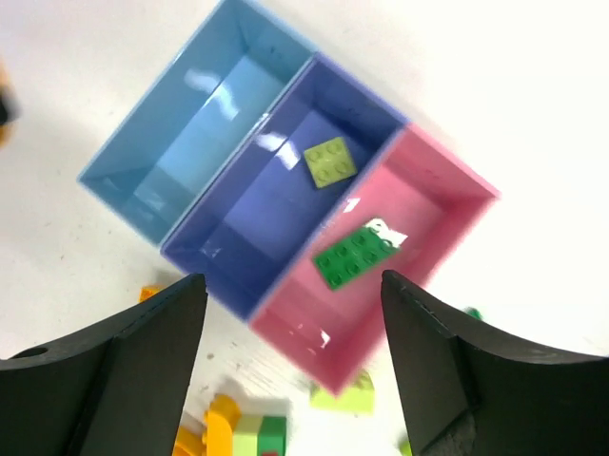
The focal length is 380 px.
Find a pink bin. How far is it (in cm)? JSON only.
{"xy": [428, 197], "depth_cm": 30.4}
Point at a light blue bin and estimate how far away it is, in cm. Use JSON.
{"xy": [185, 130], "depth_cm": 31.5}
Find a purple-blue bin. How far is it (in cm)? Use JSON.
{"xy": [245, 232], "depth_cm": 31.1}
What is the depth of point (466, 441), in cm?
7.3
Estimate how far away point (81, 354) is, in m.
0.07
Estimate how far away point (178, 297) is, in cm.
11.6
